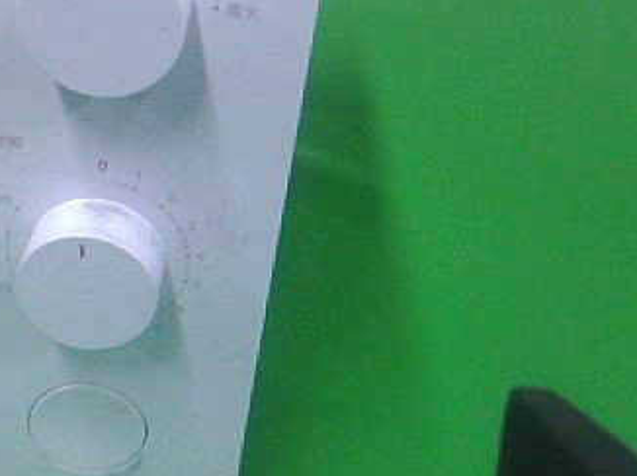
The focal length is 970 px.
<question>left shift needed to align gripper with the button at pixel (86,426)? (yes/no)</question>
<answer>yes</answer>
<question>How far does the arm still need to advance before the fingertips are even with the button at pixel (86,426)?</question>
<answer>14.2 centimetres</answer>
